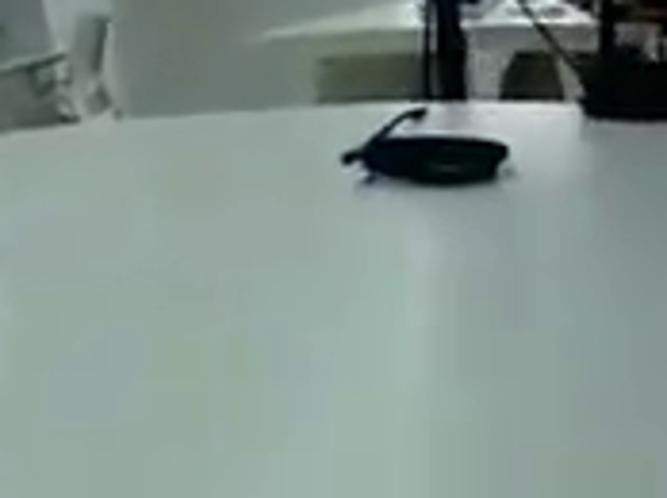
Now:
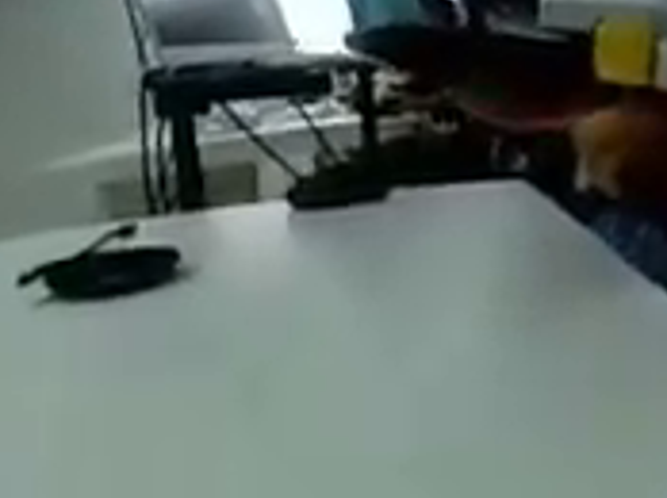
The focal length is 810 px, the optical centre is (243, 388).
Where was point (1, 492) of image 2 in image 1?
[434, 406]
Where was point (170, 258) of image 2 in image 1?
[498, 153]
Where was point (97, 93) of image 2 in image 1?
out of view
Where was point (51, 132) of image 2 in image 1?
[256, 0]
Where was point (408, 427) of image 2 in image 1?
out of view
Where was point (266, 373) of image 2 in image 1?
[661, 303]
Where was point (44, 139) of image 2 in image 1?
[248, 7]
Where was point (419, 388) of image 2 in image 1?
out of view
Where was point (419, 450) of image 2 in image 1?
out of view
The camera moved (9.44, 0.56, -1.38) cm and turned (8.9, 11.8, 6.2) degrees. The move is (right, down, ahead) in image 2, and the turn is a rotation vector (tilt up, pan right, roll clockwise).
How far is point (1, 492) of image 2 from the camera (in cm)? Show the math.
Same point in image 1: (434, 406)
Lens distortion: too large to triangulate
Estimated depth: about 27.1 cm
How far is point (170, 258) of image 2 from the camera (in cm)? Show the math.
Same point in image 1: (498, 153)
Lens distortion: too large to triangulate
Estimated depth: about 54.2 cm
